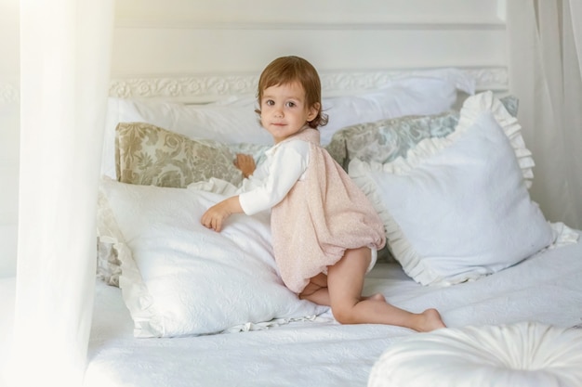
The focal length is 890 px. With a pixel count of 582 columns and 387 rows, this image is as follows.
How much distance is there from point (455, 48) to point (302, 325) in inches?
57.1

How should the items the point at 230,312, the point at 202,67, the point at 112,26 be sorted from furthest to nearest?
the point at 202,67 > the point at 230,312 > the point at 112,26

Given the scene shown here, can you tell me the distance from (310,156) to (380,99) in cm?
79

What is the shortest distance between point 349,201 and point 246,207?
0.23 m

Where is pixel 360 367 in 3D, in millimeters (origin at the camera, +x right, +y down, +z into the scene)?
(121, 303, 1560)

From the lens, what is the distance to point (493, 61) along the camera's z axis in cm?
305

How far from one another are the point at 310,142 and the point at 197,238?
0.35 m

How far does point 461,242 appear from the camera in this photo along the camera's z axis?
2229 millimetres

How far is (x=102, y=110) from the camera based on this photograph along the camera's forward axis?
1529 millimetres

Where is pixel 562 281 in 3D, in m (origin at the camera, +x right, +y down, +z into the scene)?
(0.65, 0.21, 2.13)

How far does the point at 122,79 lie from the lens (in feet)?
8.24

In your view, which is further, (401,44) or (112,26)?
(401,44)

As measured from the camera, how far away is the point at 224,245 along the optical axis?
1.93 metres

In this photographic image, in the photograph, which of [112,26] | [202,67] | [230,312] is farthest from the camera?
[202,67]

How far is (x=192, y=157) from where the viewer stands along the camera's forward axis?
86.4 inches

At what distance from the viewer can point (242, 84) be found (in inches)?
105

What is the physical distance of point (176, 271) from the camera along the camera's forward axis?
183cm

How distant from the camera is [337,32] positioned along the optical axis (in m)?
2.83

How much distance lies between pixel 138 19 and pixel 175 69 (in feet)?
0.58

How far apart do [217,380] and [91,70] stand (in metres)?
0.56

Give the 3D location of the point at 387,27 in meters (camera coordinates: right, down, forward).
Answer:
(0.31, -0.54, 2.90)

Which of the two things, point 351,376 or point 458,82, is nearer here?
point 351,376

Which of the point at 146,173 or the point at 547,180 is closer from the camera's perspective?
the point at 146,173
